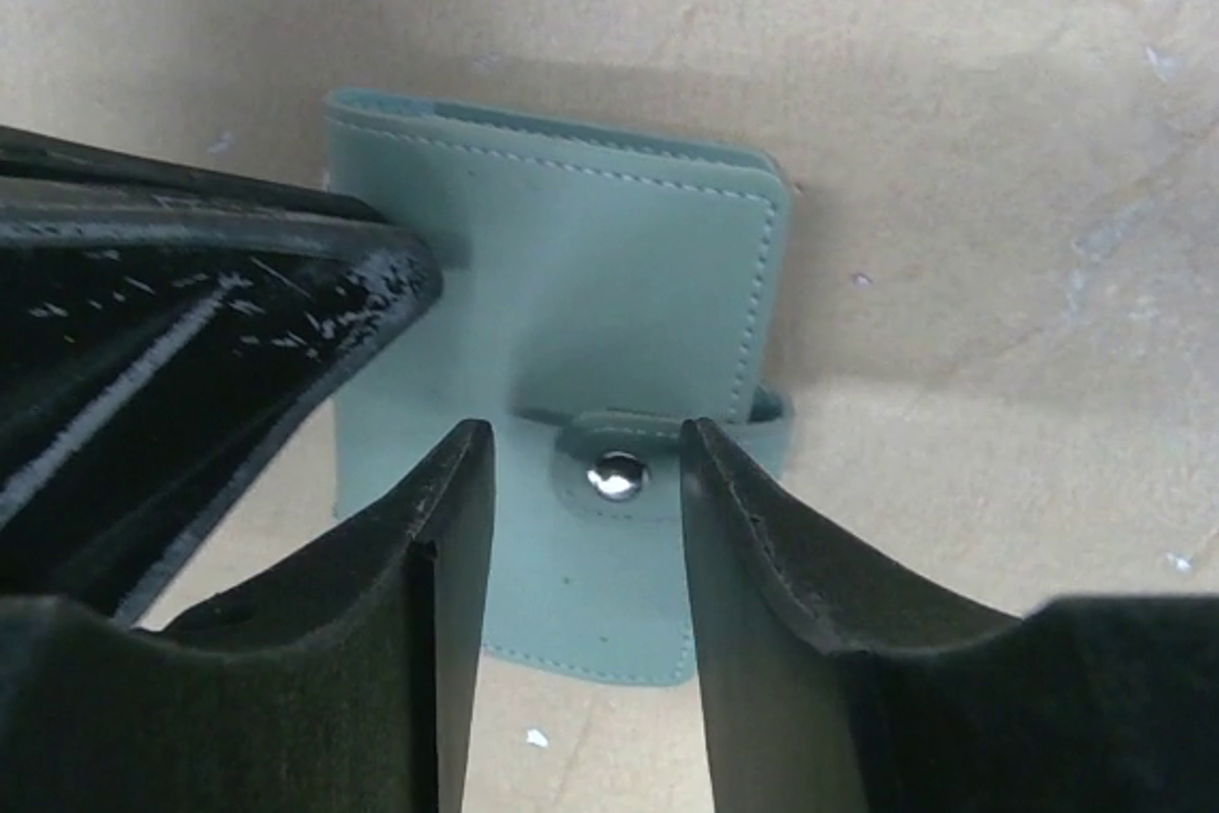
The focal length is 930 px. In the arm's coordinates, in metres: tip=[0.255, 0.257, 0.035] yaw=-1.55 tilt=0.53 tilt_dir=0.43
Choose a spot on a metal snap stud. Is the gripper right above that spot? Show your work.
Metal snap stud: at (619, 471)
Spot straight below the gripper: (592, 422)
Offset right in the image ≈ 0.005 m
Offset up in the image ≈ -0.009 m
Image right, in the arm's axes = (cos(yaw), sin(yaw)) = (cos(-1.55), sin(-1.55)) = (0.021, -1.000)
Image up, in the arm's axes = (-sin(yaw), cos(yaw)) = (1.000, 0.021)
Move = offset right × image right + offset up × image up = 0.005 × (0.021, -1.000) + (-0.009) × (1.000, 0.021) = (-0.009, -0.005) m
New position = tip + move = (0.255, 0.257) + (-0.009, -0.005) = (0.246, 0.252) m
Distance to move = √((-0.009)² + (-0.005)²) = 0.010 m
Lined up (within 0.02 m)? 0.010 < 0.02, so yes
